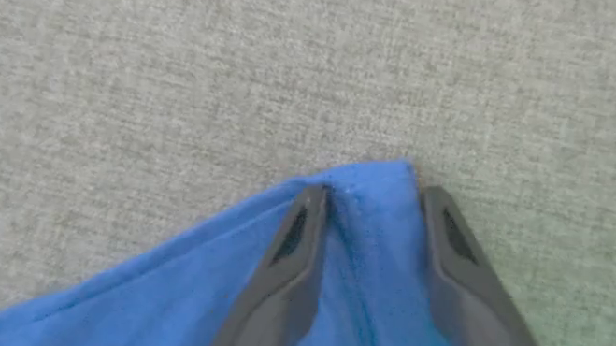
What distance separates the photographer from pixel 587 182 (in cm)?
9.5

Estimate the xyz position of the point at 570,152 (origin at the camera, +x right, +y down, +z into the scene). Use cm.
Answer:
(5.8, -0.4, 9.6)

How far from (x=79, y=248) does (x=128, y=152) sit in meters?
0.02

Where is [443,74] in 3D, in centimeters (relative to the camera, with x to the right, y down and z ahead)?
(3.1, -2.2, 10.0)

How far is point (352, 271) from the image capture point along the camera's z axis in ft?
0.31

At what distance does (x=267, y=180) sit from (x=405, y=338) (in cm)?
4.3

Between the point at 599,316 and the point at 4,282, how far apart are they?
0.413 feet

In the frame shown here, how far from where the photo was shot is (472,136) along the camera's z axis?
0.10m

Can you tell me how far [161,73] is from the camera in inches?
4.21

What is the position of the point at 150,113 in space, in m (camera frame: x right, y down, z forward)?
(-0.034, -0.013, 0.106)

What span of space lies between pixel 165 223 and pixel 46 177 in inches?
1.11

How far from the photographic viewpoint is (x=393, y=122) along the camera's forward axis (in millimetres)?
100

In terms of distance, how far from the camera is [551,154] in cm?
9.6

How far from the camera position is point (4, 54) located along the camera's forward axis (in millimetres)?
112

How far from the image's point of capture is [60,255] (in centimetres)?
10.6

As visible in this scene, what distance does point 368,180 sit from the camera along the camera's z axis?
0.09 metres

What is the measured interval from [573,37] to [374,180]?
2.30 inches

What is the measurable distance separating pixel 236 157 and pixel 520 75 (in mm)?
66
